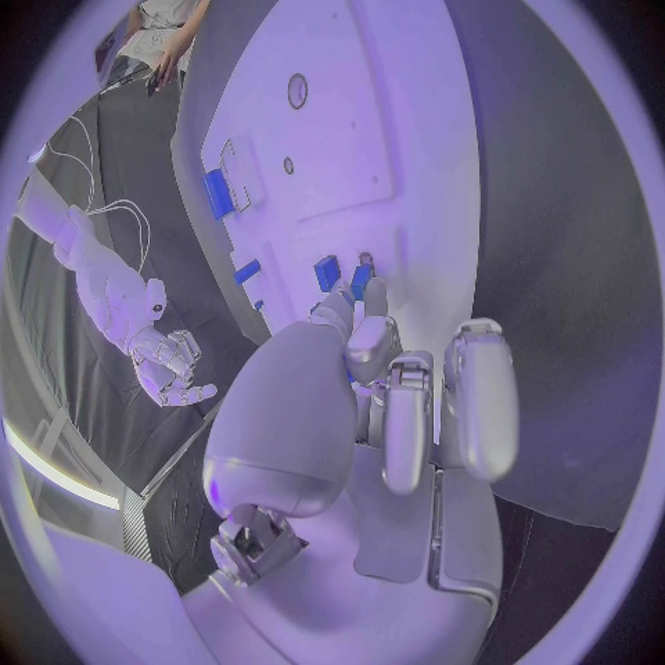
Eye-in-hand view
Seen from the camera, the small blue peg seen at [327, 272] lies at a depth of 15.2 cm.
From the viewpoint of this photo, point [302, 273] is 21.2 cm away.
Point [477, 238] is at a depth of 8.4 cm.
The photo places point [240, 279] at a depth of 23.5 cm.
